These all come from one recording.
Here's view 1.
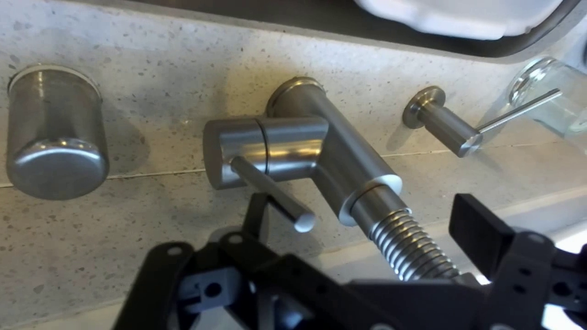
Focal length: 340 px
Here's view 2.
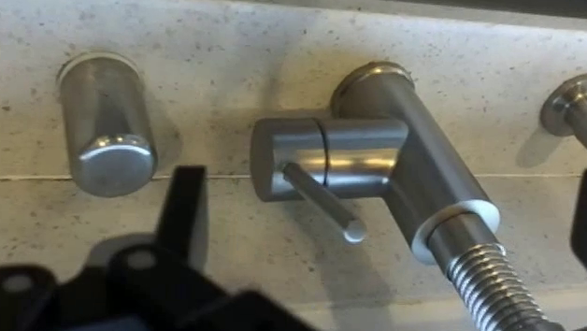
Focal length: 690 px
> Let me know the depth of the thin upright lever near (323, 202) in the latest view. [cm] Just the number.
30.5
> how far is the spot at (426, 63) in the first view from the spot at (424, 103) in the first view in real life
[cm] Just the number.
4.8
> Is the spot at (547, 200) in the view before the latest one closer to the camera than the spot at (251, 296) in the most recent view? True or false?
False
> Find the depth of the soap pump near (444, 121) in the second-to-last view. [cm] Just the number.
33.6
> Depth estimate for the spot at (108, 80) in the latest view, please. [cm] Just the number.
34.2
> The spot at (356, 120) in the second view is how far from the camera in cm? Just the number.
36.8
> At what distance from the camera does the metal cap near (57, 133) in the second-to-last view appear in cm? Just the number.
15.9
